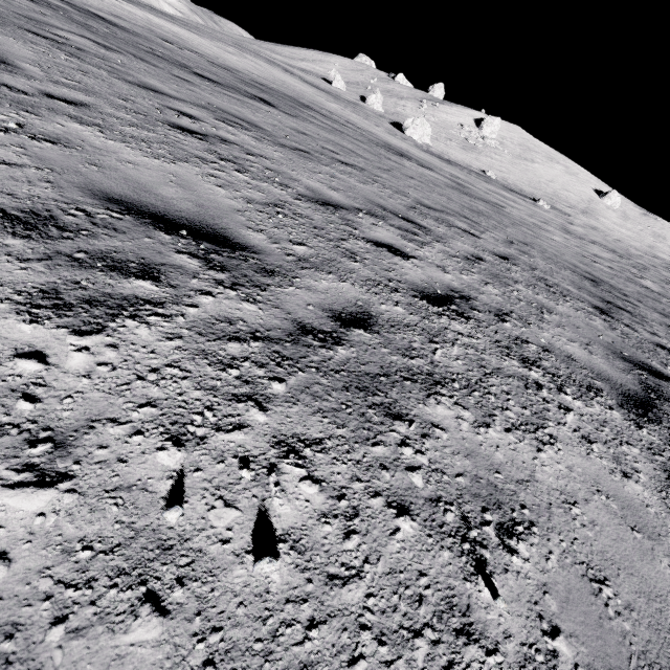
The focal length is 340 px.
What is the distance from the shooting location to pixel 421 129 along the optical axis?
36719 mm

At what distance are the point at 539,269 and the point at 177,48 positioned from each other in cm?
1554

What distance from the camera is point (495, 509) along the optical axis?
1517mm

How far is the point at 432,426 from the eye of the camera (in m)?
1.80

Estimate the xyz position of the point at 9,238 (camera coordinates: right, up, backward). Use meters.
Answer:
(-1.66, 0.50, -1.71)

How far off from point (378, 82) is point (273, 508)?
8669 centimetres

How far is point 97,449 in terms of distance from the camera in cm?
112

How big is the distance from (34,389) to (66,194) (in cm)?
166

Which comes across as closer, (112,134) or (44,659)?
(44,659)

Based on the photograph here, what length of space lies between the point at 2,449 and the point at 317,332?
144cm

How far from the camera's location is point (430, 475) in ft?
4.99

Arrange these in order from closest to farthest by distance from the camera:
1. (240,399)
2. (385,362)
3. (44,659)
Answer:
(44,659), (240,399), (385,362)

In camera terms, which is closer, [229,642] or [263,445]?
[229,642]

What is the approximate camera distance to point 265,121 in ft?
26.1

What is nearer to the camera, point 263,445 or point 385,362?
point 263,445

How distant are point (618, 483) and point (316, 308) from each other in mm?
2187

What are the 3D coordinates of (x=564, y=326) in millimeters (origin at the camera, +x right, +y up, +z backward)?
(3049, 118, -4445)

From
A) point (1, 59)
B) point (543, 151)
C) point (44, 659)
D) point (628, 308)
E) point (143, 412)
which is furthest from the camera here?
point (543, 151)

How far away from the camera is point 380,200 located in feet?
19.9

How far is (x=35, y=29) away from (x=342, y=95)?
4614cm

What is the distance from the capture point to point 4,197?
6.40 ft

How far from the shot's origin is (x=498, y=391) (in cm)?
238

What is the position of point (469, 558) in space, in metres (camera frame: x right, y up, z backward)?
(0.51, -0.85, -1.28)
